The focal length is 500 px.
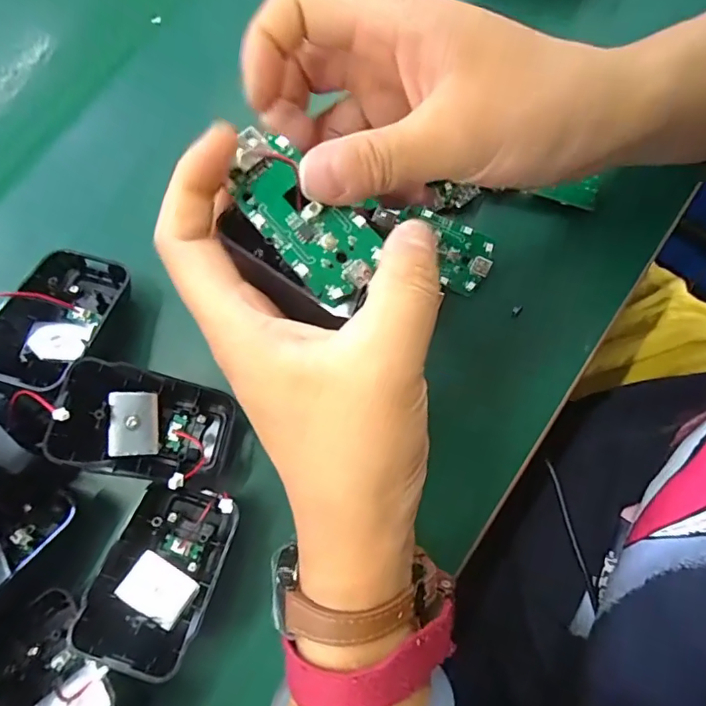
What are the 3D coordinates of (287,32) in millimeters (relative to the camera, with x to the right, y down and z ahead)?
(-22, -106, 169)

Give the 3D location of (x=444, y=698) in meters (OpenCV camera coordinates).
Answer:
(0.033, 0.125, 0.178)

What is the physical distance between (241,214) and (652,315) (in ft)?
1.214

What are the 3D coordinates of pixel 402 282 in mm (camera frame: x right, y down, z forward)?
(15, -21, 148)

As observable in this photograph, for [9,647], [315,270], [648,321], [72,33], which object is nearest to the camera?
[315,270]

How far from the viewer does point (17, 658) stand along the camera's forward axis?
0.207m

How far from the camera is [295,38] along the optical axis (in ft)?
0.560

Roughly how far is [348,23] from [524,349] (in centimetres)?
19.2

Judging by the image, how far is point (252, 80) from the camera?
172mm

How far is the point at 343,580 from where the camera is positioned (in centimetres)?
15.2

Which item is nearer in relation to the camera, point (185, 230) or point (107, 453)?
point (185, 230)

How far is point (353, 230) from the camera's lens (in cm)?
17.8

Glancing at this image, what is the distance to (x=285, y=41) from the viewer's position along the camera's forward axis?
171 millimetres

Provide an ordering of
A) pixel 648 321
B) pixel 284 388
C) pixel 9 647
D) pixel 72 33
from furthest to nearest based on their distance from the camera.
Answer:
1. pixel 72 33
2. pixel 648 321
3. pixel 9 647
4. pixel 284 388

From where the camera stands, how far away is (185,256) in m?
0.154

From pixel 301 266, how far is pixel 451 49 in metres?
0.082

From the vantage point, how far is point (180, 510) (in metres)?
0.226

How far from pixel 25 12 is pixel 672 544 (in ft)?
5.101

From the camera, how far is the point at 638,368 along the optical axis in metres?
0.403

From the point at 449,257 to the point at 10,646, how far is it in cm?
26.3

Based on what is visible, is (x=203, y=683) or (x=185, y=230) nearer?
(x=185, y=230)

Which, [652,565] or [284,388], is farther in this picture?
[652,565]

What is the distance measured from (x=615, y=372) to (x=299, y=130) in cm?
33.2
